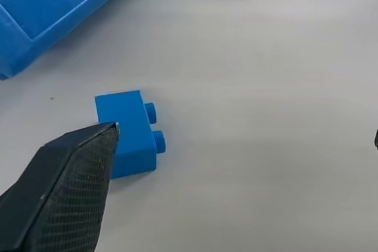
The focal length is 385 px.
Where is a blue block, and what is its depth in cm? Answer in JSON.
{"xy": [130, 131], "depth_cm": 14.6}
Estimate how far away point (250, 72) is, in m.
0.203
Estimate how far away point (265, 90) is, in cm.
19.4
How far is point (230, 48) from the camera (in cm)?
21.4
